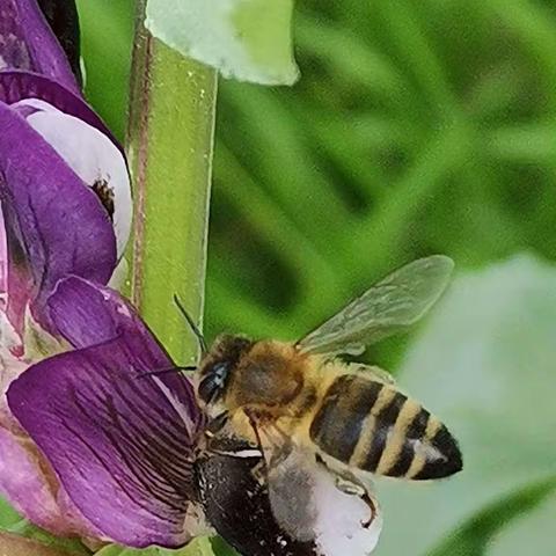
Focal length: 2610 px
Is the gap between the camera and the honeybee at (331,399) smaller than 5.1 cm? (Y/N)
N

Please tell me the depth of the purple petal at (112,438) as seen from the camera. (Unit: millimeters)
about 121 mm

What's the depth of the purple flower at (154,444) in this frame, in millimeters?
about 123 mm

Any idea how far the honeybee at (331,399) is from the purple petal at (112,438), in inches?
about 0.5 in

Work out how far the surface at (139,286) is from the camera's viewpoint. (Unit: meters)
about 0.126 m

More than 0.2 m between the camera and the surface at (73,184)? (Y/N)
N

